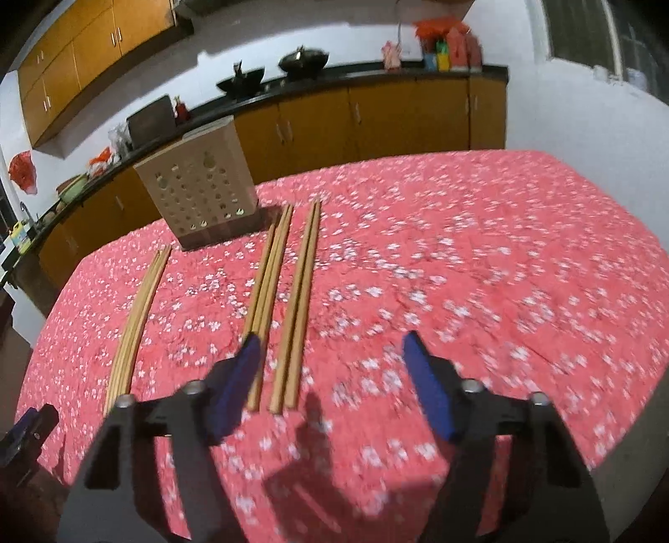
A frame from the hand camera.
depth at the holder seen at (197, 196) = 10.7 inches
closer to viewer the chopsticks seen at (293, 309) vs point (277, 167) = the chopsticks seen at (293, 309)
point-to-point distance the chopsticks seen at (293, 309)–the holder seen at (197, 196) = 7.6 inches
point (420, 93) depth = 45.8 inches
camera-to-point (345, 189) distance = 14.0 inches
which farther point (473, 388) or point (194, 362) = point (194, 362)
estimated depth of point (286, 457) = 5.0 inches
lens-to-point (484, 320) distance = 6.7 inches
